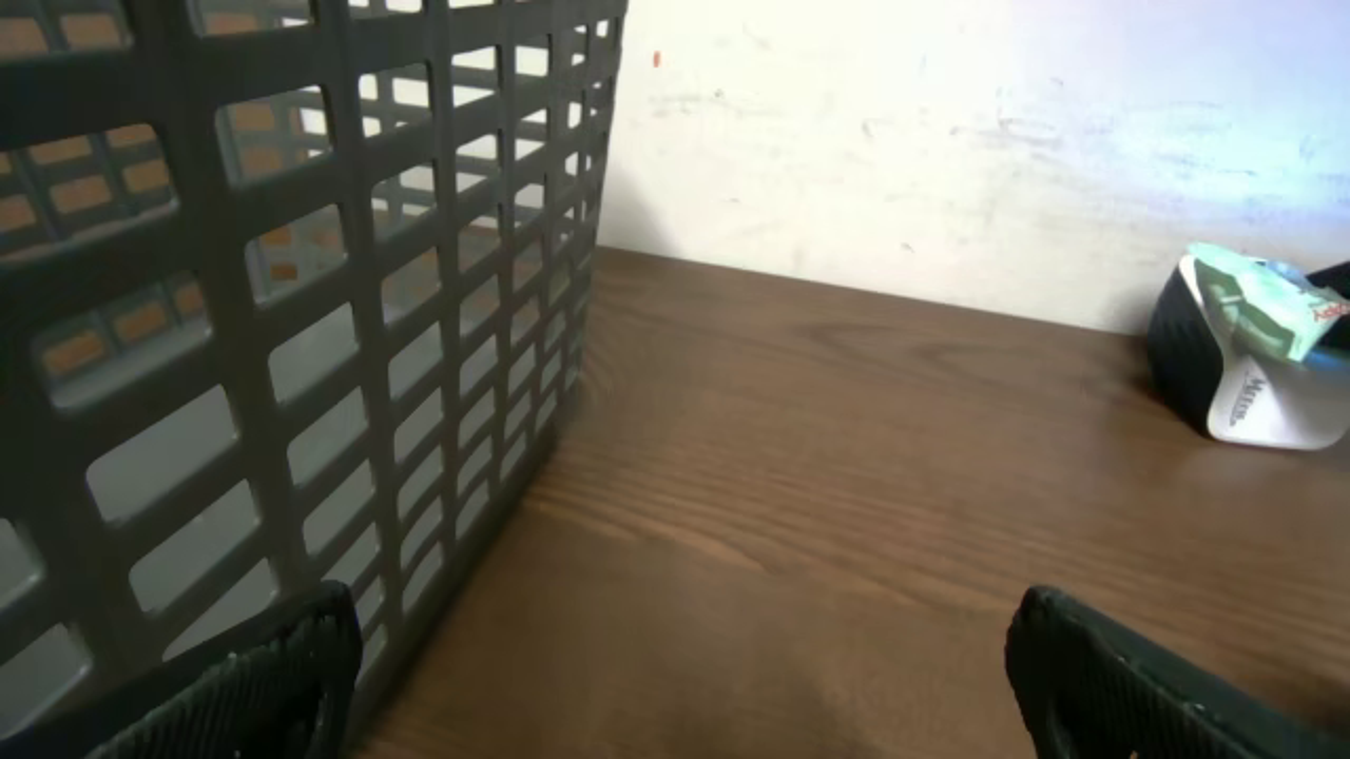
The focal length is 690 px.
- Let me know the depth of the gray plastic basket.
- Roughly 5.2 inches
